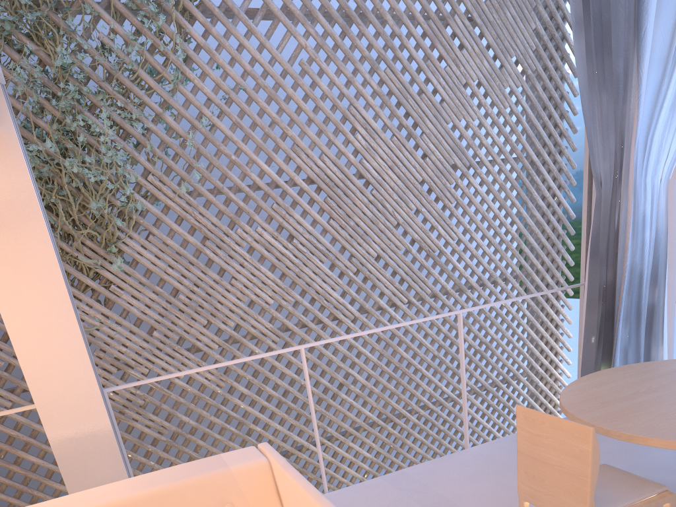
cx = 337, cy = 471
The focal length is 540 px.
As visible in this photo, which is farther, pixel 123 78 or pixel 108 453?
pixel 123 78

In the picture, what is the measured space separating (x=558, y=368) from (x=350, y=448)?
2.08 m

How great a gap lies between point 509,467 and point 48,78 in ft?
8.38

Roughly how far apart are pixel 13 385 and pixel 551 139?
4.21 metres

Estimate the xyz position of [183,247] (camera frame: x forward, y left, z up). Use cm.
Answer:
(287, 81, 118)

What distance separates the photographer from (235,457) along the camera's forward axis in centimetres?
121

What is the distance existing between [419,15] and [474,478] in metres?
2.93

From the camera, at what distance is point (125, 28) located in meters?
3.50

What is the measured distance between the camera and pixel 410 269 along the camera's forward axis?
3535 mm

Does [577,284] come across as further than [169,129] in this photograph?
No

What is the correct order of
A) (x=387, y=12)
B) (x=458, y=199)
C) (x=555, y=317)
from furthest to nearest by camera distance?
(x=555, y=317) > (x=458, y=199) > (x=387, y=12)

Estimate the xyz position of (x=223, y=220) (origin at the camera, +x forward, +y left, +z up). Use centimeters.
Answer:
(408, 86, 189)

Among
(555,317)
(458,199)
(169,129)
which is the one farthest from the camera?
(555,317)

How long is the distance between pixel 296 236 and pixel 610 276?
1.83m

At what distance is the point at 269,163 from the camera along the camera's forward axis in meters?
2.97

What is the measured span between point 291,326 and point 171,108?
48.3 inches

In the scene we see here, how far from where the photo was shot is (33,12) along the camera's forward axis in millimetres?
2398

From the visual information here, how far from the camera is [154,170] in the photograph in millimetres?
2651

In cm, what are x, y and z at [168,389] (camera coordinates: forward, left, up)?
(304, 95, 46)

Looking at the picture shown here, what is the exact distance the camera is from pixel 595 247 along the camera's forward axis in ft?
5.88

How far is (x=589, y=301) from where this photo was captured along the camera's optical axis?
73.4 inches

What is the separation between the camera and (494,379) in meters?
4.16

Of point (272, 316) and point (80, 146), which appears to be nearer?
point (80, 146)
